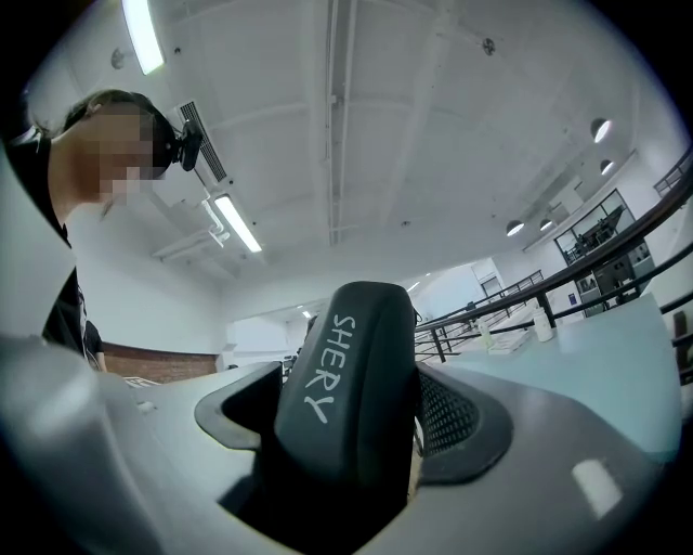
- what depth is pixel (470, 205) at
Give it in m. Reply in plain English.
- Around 3.83 m.
- When you look at this picture and think about how far things are from the camera, which would you say is nearer, pixel (233, 301) or pixel (300, 152)? Reply in plain English.
- Pixel (300, 152), by the look of it.
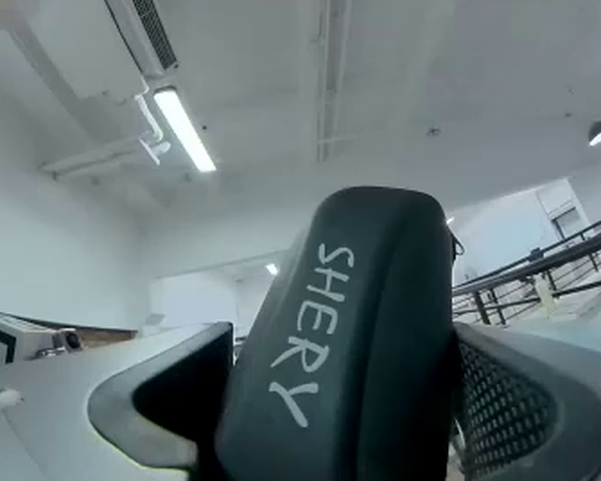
- what depth is pixel (413, 166) at
Give it in m. Reply in plain English.
- Around 4.05 m.
- When you look at this picture and think about how far things are from the camera, which would you say is nearer, pixel (119, 304) or pixel (350, 171)? Reply in plain English.
- Pixel (119, 304), by the look of it.
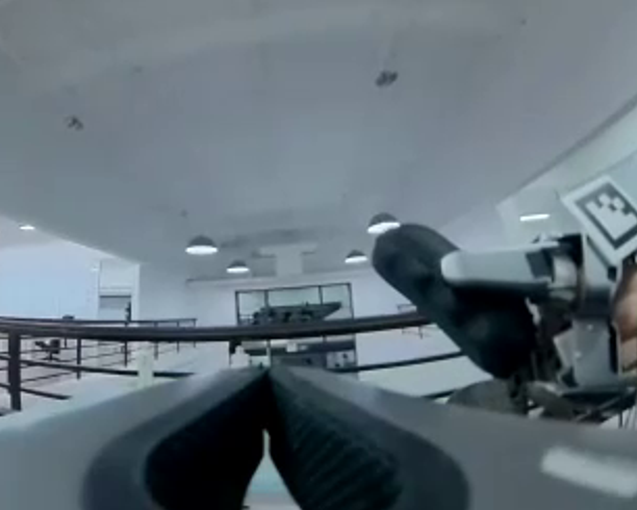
- what depth is the case at pixel (456, 298) at
Give it in m. Reply in plain English.
- Around 0.27 m.
- When you look at this picture and think about how far things are from the camera, which would you say is nearer, pixel (429, 51) or pixel (519, 217)? Reply in plain English.
- Pixel (429, 51), by the look of it.
